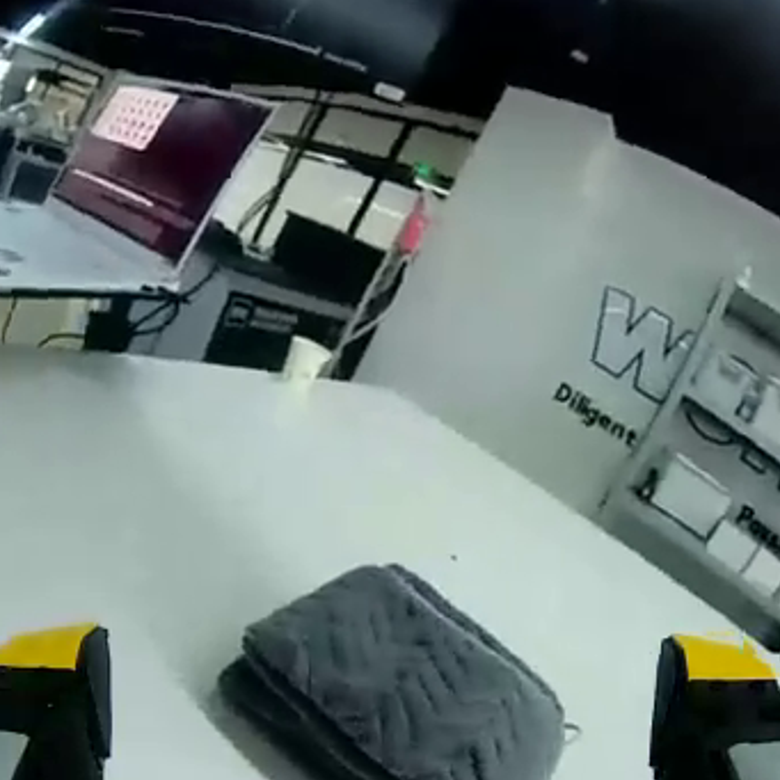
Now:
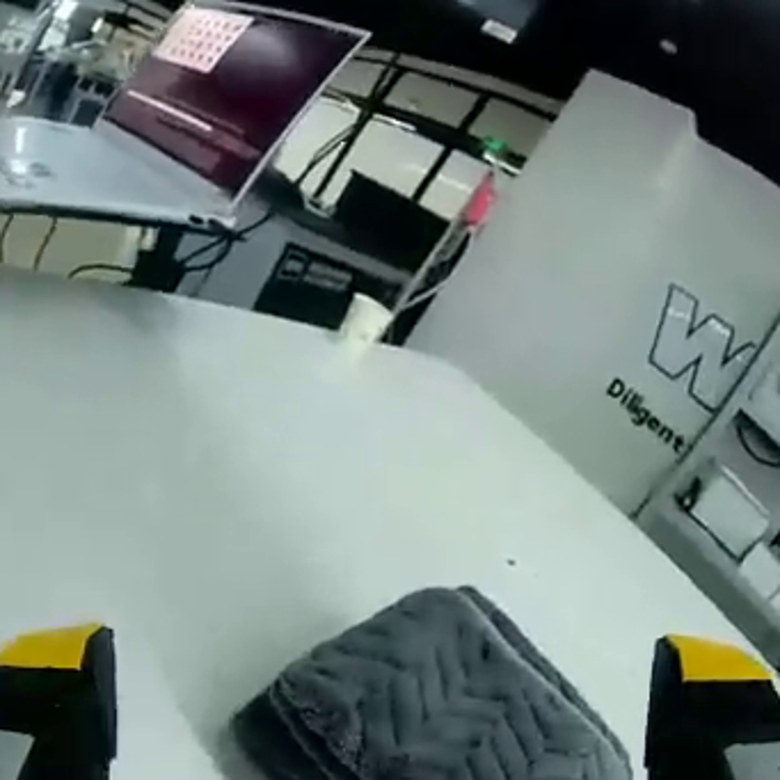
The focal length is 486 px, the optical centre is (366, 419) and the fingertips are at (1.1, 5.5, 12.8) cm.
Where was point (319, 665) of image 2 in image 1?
[274, 620]
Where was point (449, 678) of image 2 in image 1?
[380, 630]
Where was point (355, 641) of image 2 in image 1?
[303, 606]
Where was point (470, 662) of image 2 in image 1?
[395, 617]
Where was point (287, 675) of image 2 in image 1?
[250, 627]
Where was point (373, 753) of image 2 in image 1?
[319, 678]
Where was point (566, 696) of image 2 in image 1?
[486, 644]
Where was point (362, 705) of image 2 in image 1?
[307, 644]
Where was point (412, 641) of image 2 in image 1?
[348, 604]
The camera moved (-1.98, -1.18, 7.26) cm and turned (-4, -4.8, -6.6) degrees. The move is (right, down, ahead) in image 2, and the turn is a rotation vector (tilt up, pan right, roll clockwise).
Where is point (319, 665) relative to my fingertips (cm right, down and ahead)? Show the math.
Same point in image 1: (274, 620)
Lens distortion: large, but it mostly cancels out here
Corrected for the turn = (274, 620) rotated by (4, 4.8, 6.6) degrees = (298, 570)
Shift in y = 570 - 665 = -95 px
Pixels from centre = 570 - 419 = 151 px
Depth = (focal length * move down - pixels from centre * move ahead) / shift = (486 * (-1.18) - 151 * 7.26) / (-95) = (-573.48 - 1096.26) / (-95) = -1669.74 / (-95) = 17.6 cm
Right of the camera: about -1.9 cm
Down from the camera: about 9.8 cm
Offset = (right, down, depth) - fingertips = (-1.9, 9.8, 17.6) - (1.1, 5.5, 12.8) = (-3.0, 4.3, 4.8) cm
Between the fingers? no
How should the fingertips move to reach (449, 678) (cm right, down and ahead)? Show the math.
Same point in image 1: (380, 630)
Lens distortion: too large to triangulate
Depth: about 18.7 cm
Right of the camera: about 3.6 cm
Down from the camera: about 11.2 cm
Offset = (right, down, depth) - fingertips = (3.6, 11.2, 18.7) - (1.1, 5.5, 12.8) = (2.5, 5.7, 5.9) cm
Between the fingers? no
